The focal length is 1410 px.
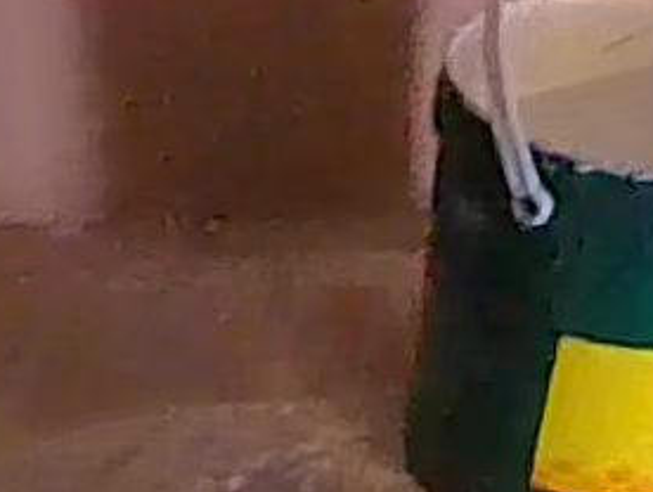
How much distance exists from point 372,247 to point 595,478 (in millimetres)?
252

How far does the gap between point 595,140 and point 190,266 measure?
245 millimetres

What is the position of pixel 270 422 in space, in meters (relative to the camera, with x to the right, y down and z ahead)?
(-0.028, 0.089, 0.710)

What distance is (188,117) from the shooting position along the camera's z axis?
832 millimetres

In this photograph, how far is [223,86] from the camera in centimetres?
83.4

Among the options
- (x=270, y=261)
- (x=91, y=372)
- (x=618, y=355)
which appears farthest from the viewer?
(x=270, y=261)

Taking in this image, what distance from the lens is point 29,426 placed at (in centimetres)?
68.6

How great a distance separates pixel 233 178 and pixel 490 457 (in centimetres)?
26.7

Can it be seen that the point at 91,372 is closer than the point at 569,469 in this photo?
No

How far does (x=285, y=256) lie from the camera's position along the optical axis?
0.82 metres

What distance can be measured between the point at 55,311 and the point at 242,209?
0.13 metres

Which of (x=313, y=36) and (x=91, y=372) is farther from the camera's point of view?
(x=313, y=36)

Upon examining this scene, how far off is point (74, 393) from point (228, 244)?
146 millimetres

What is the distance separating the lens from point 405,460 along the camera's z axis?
2.231ft

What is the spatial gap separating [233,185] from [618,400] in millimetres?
315

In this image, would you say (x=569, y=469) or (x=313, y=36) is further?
(x=313, y=36)

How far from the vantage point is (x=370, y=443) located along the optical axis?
693 millimetres

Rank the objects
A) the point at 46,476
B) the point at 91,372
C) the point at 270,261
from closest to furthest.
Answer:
the point at 46,476 → the point at 91,372 → the point at 270,261

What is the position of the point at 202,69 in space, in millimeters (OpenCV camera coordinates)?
(-73, -104, 835)

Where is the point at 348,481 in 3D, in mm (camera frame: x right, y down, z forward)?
(11, 111, 661)

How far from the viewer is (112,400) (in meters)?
0.71

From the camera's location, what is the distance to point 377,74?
0.82 meters

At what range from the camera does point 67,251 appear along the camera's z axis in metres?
0.80
